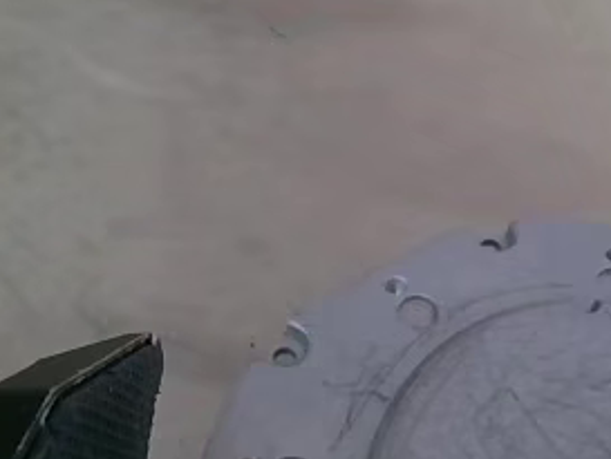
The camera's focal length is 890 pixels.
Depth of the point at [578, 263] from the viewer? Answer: around 10.6 centimetres
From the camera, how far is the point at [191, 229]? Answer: around 16.2 centimetres
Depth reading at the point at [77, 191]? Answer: around 16.9 centimetres
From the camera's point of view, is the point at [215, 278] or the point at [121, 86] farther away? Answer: the point at [121, 86]
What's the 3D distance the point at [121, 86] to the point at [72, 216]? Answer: around 3.4 centimetres
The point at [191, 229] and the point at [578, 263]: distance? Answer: around 7.7 centimetres
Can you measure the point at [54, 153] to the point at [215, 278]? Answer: around 4.4 centimetres
